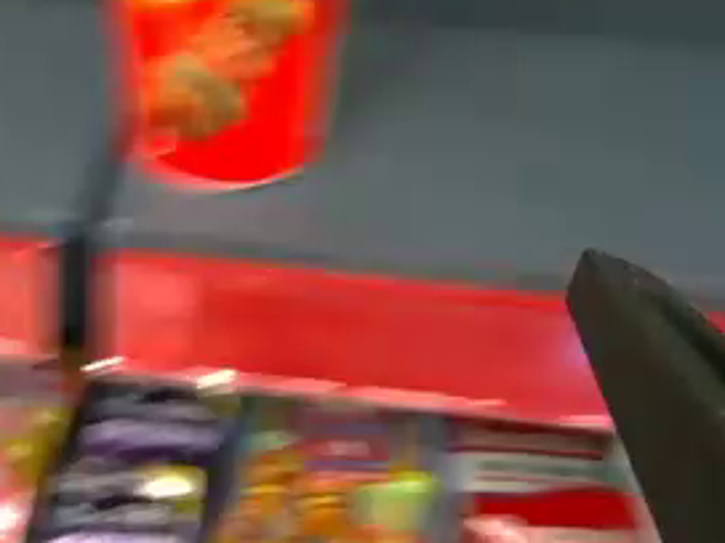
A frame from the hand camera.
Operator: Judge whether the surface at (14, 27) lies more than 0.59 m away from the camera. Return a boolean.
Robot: false
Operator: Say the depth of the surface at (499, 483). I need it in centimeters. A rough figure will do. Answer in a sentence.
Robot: Looking through the camera, the surface at (499, 483) is about 67 cm away.
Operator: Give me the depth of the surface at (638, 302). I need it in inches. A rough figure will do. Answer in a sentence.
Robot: The camera is separated from the surface at (638, 302) by 5 in.
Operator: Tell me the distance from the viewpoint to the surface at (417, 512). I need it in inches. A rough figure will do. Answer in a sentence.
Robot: Relative to the camera, the surface at (417, 512) sits at a depth of 25 in.
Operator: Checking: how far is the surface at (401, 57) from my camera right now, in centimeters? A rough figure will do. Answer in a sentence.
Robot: In camera coordinates, the surface at (401, 57) has a depth of 35 cm.
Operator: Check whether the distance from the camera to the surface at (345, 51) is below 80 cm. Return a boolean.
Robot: true
